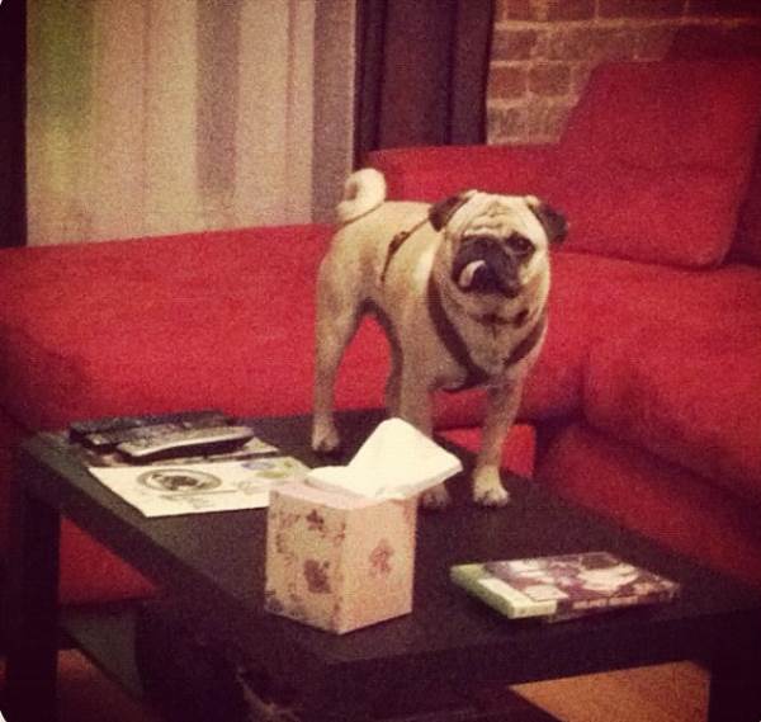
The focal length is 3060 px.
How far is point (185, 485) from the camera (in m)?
3.56
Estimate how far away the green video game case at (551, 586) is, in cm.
322.9
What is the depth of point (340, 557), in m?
3.13
